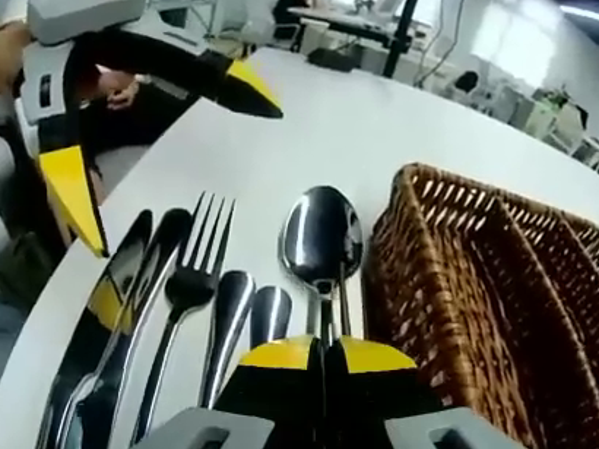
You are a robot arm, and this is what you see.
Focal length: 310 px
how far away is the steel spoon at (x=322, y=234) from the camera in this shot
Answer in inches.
6.9 in.

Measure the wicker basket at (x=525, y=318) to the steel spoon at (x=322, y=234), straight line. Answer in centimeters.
13.4 cm.

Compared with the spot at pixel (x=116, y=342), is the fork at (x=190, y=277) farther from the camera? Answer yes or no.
Yes.

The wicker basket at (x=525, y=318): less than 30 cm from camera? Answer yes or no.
Yes.

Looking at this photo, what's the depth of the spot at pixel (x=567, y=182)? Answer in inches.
17.7 in.

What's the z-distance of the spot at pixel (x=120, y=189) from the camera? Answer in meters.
0.185 m.

